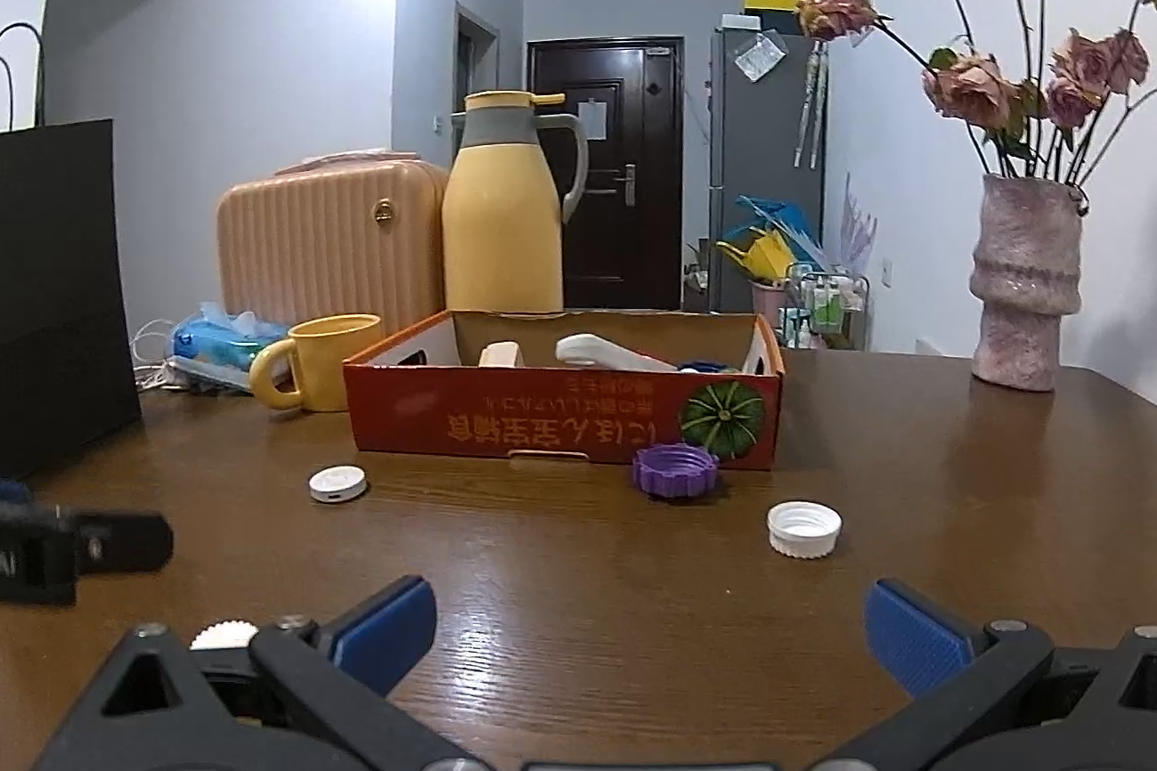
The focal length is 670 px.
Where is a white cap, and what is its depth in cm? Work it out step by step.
Position in the image: (802, 530)
Endpoints: (768, 525), (838, 535)
Size in pixels = √((838 - 768)² + (535 - 525)²) = 71 px
True size ≈ 3.9 cm
Depth = focal length × true size / size in pixels = 670 × 3.9 / 71 = 36.8 cm
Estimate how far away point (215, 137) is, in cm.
261.7
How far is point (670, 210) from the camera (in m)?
4.68
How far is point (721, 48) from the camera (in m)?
2.84
